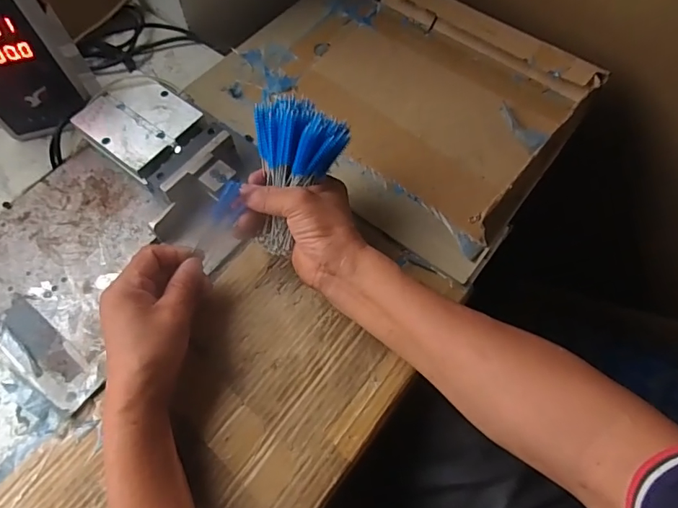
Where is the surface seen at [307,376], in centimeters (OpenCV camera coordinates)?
(-2.9, 11.2, 42.3)

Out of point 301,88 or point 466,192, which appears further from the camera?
point 301,88

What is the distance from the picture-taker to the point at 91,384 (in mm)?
412

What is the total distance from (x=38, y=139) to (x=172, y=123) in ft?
0.629

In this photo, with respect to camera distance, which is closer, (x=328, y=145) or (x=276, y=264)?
(x=328, y=145)

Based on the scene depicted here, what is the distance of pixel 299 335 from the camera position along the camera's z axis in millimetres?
437

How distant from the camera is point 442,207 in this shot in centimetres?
49.5

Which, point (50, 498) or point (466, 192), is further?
point (466, 192)

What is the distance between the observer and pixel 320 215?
15.12 inches

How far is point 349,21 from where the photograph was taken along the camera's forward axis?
2.065ft

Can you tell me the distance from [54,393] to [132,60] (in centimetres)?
41.7

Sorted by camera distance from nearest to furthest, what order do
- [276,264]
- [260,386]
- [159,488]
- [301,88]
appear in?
[159,488] → [260,386] → [276,264] → [301,88]

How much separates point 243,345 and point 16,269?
249mm

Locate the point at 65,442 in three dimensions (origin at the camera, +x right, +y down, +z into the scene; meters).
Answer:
(-0.237, 0.163, 0.398)

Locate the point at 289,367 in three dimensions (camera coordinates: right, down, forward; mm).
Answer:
(-46, 104, 425)

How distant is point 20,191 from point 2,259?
9.3cm

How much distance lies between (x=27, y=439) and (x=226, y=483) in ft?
0.599

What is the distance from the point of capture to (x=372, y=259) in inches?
14.90

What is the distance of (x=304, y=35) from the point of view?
2.004 ft

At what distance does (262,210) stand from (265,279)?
0.085 metres

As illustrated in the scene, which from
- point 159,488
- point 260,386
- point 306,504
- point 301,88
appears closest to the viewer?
point 159,488

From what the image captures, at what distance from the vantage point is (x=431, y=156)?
1.701ft

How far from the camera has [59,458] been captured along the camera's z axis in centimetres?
39.2
